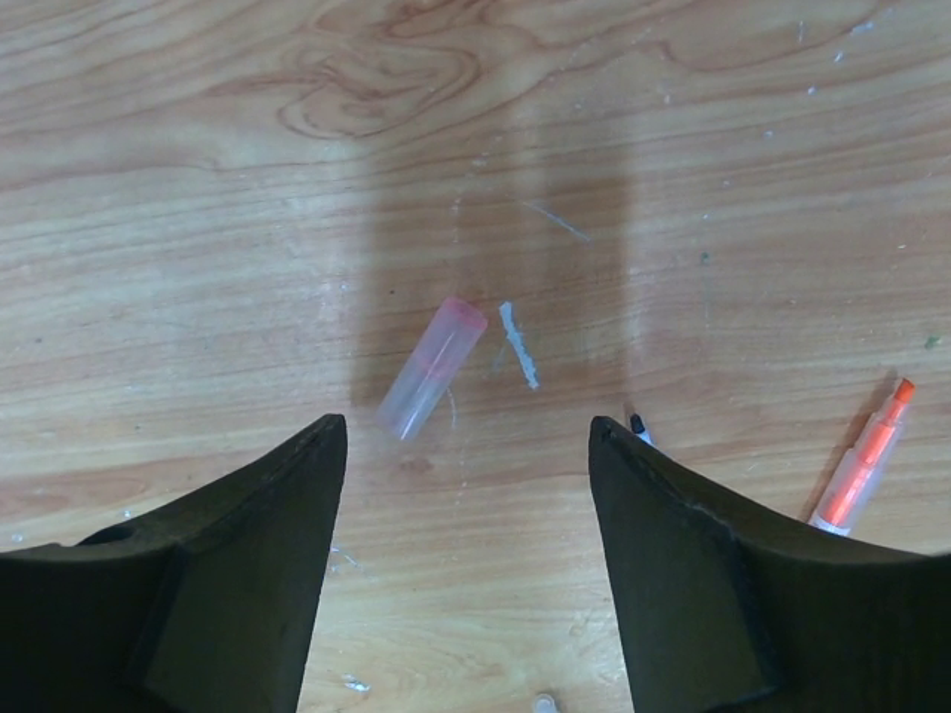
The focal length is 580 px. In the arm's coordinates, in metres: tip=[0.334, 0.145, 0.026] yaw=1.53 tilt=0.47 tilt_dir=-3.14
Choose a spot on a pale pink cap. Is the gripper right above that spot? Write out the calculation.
Pale pink cap: at (456, 326)
Where the gripper would land: (449, 406)
Error right in the image ≈ 0.003 m
Error up in the image ≈ 0.025 m
Image right, in the arm's axes = (cos(yaw), sin(yaw)) = (cos(1.53), sin(1.53)) = (0.041, 0.999)
Image up, in the arm's axes = (-sin(yaw), cos(yaw)) = (-0.999, 0.041)
Move = error right × image right + error up × image up = 0.003 × (0.041, 0.999) + 0.025 × (-0.999, 0.041) = (-0.025, 0.004) m
Target = tip + move = (0.334, 0.145) + (-0.025, 0.004) = (0.309, 0.149) m
Distance to move = √((-0.025)² + 0.004²) = 0.025 m
Lined up (within 0.02 m)? 0.025 ≥ 0.02, so no
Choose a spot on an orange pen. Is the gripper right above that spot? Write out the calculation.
Orange pen: at (856, 479)
Where the gripper would land: (449, 406)
Error right in the image ≈ 0.113 m
Error up in the image ≈ -0.016 m
Image right, in the arm's axes = (cos(yaw), sin(yaw)) = (cos(1.53), sin(1.53)) = (0.041, 0.999)
Image up, in the arm's axes = (-sin(yaw), cos(yaw)) = (-0.999, 0.041)
Move = error right × image right + error up × image up = 0.113 × (0.041, 0.999) + (-0.016) × (-0.999, 0.041) = (0.021, 0.112) m
Target = tip + move = (0.334, 0.145) + (0.021, 0.112) = (0.355, 0.257) m
Distance to move = √(0.021² + 0.112²) = 0.114 m
Lined up (within 0.02 m)? 0.114 ≥ 0.02, so no
